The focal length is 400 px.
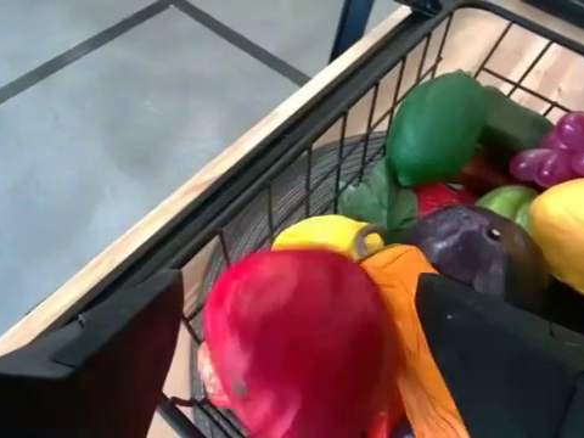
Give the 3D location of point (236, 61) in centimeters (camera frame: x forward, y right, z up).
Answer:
(161.9, -23.0, 65.0)

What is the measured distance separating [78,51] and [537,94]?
171.7cm

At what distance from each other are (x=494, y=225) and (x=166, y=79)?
61.73 inches

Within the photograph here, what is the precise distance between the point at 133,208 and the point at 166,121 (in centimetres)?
38.2

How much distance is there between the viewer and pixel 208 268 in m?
0.269

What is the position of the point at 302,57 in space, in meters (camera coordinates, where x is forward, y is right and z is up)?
(1.668, 0.042, 0.679)

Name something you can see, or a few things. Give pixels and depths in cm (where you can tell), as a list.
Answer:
- orange pepper (416, 335)
- dark eggplant (477, 245): 17.5 cm
- red pepper (301, 344): 11.1 cm
- green pepper (439, 122): 22.5 cm

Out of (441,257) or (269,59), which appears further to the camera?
(269,59)

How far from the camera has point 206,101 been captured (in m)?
1.483

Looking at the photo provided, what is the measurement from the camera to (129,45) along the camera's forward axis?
1.608 meters

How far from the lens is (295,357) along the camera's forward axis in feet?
0.360

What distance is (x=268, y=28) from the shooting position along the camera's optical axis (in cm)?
175.3

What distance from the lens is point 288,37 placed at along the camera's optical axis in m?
1.735

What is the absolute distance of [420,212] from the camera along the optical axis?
0.240 meters

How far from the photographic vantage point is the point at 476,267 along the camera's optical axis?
0.172 m

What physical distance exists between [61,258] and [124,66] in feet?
2.775

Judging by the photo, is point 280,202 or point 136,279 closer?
point 136,279

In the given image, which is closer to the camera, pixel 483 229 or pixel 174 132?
pixel 483 229
